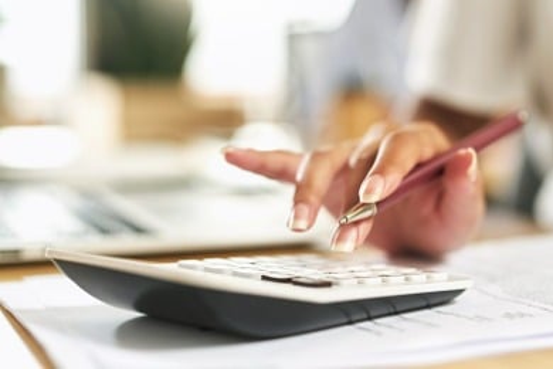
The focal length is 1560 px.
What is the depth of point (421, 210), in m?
0.834
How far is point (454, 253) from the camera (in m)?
0.851
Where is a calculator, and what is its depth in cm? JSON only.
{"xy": [263, 291], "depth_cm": 61.1}
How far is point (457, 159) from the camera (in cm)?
78.8
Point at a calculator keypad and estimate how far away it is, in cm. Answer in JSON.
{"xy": [314, 271], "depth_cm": 67.2}
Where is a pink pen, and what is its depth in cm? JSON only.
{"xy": [438, 165], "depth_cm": 77.9}
